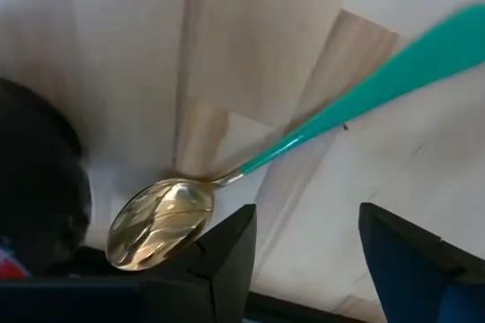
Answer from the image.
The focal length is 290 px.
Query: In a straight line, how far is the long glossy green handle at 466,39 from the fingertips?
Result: ~8.1 cm
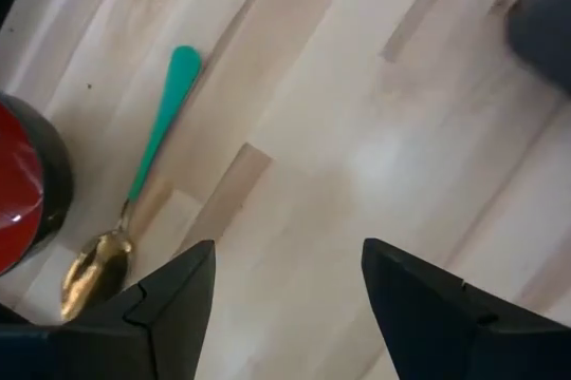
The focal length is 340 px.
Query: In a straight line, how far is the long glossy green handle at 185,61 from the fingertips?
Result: ~17.0 cm
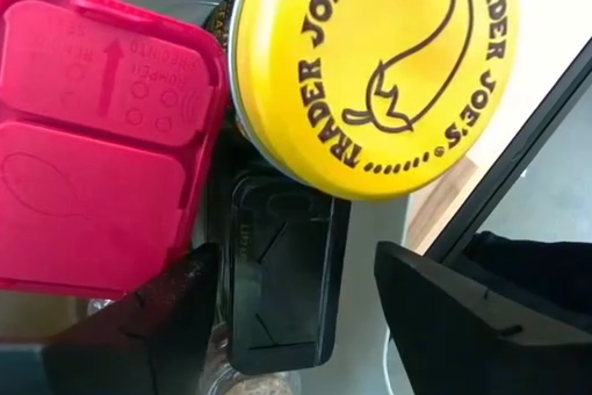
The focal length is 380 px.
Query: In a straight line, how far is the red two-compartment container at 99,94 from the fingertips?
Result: ~6.7 cm
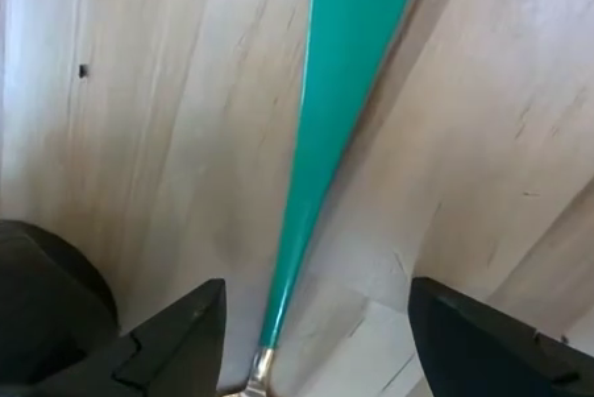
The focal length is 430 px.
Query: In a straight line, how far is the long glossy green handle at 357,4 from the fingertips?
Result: ~6.7 cm
